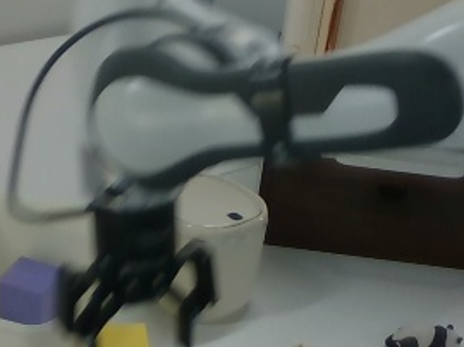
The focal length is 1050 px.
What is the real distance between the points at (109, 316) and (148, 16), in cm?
26.4
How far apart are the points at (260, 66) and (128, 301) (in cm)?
31.2
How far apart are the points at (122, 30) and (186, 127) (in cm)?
14.1
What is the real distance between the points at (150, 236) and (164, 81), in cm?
20.8
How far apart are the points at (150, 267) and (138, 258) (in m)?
0.039
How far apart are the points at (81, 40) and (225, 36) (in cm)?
12.3
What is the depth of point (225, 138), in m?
0.676
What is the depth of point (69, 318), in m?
0.895
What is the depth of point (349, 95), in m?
0.631
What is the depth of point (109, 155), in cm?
71.7
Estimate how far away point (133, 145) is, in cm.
69.8
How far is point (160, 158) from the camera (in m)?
0.697
